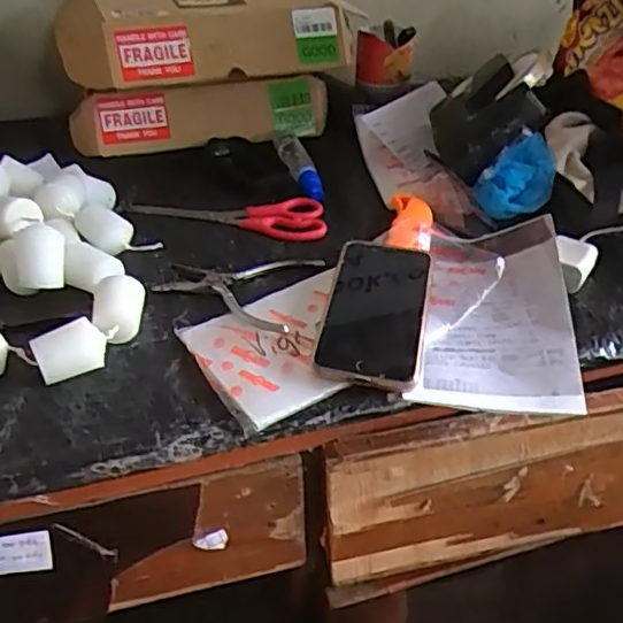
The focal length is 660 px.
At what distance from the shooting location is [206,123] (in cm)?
76.6

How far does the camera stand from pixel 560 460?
514 millimetres

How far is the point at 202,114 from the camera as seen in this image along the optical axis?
2.472 ft

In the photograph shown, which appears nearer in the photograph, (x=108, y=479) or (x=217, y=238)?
(x=108, y=479)

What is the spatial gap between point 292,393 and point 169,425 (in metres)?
0.086

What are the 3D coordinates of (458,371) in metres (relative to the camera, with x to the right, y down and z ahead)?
(0.108, 0.044, 0.488)

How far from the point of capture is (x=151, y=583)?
19.24 inches

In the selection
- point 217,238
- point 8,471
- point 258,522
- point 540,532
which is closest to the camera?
point 8,471

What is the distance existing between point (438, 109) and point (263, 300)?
0.382 m

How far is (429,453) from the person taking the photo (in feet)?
1.580

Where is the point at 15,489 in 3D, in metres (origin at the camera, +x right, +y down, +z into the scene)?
(-0.184, 0.110, 0.413)

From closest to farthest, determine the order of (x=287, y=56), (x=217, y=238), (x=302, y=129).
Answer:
1. (x=217, y=238)
2. (x=287, y=56)
3. (x=302, y=129)

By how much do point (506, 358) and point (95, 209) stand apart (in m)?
0.380

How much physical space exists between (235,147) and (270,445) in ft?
1.269

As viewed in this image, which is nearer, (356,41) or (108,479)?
(108,479)

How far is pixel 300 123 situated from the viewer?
814 mm

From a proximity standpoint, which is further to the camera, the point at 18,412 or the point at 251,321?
the point at 251,321

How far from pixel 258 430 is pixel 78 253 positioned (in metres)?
0.235

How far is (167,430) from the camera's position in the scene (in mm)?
441

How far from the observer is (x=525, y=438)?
1.627ft

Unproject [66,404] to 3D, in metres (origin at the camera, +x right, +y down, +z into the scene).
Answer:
(-0.169, 0.064, 0.457)

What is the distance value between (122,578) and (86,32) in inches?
20.68

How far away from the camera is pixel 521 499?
52.3cm
